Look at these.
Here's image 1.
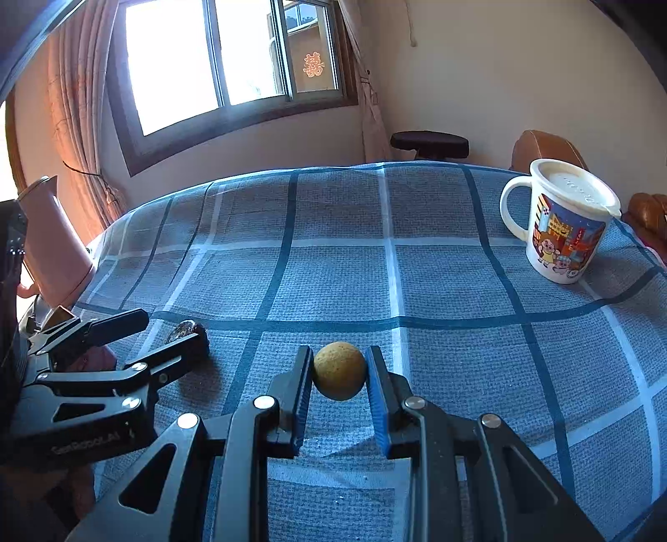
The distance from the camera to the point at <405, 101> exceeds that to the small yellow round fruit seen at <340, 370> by 65.4 inches.
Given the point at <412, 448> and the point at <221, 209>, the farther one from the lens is the point at <221, 209>.
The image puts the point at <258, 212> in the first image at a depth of 11.1 inches.
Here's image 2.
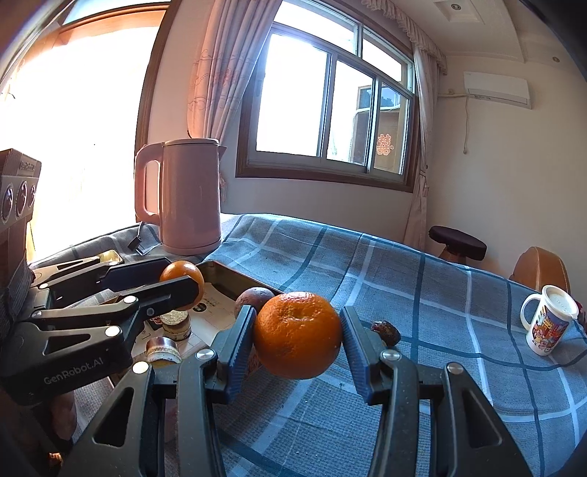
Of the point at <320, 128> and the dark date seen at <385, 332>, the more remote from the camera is the point at <320, 128>.
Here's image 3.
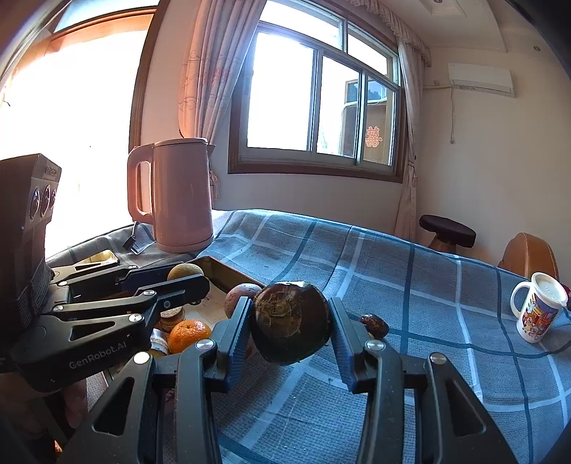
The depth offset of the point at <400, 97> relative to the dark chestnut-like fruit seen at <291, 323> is 62.7 inches.
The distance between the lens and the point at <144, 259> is 14.2 inches.
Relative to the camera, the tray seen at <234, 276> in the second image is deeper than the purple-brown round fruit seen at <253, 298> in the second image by 2.3 inches.
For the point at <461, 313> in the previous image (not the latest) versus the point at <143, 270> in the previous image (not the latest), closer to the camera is the point at <143, 270> in the previous image (not the latest).
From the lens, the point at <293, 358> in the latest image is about 3.7 inches away.
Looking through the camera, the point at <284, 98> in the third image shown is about 48.0 inches away.
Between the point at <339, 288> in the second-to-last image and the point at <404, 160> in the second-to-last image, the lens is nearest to the point at <339, 288> in the second-to-last image.
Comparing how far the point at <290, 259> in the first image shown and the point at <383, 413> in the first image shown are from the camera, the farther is the point at <290, 259> in the first image shown.
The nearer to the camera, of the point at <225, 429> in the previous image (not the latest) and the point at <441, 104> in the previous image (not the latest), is the point at <225, 429> in the previous image (not the latest).
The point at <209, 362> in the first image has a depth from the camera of 6.6 inches.
